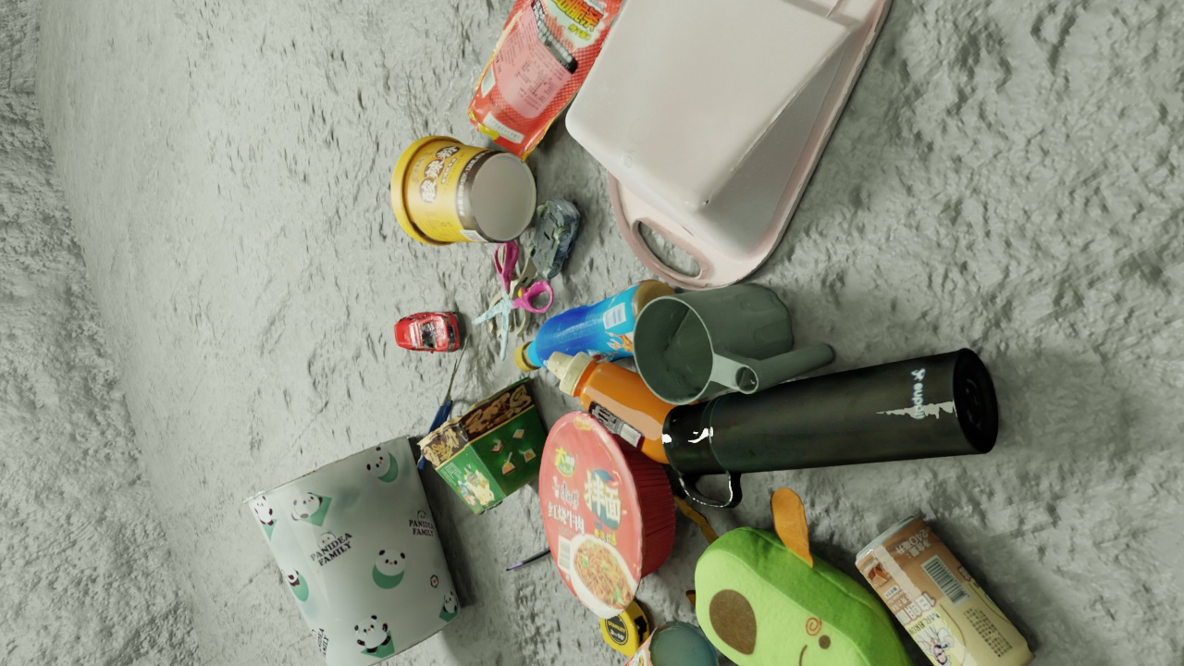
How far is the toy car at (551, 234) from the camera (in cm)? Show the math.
Edges: (562, 198), (543, 279)
Real span parallel to the image plane ≈ 8.4 cm
Apparent span = √((562 − 543)² + (279 − 198)²) = 83 px
Focal length ≈ 850 px
Distance = focal length × real span / apparent span = 850 × 8.4 / 83 = 86.0 cm
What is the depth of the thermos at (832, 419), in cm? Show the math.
Edges: (669, 463), (995, 393)
Real span parallel to the image plane ≈ 24.4 cm
Apparent span = √((995 − 669)² + (463 − 393)²) = 333 px
Distance = focal length × real span / apparent span = 850 × 24.4 / 333 = 62.3 cm
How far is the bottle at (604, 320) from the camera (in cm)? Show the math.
Edges: (514, 355), (674, 292)
Real span parallel to the image plane ≈ 16.7 cm
Apparent span = √((674 − 514)² + (355 − 292)²) = 172 px
Distance = focal length × real span / apparent span = 850 × 16.7 / 172 = 82.5 cm
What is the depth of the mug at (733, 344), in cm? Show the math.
Edges: (642, 380), (832, 347)
Real span parallel to the image plane ≈ 14.9 cm
Apparent span = √((832 − 642)² + (380 − 347)²) = 193 px
Distance = focal length × real span / apparent span = 850 × 14.9 / 193 = 65.6 cm
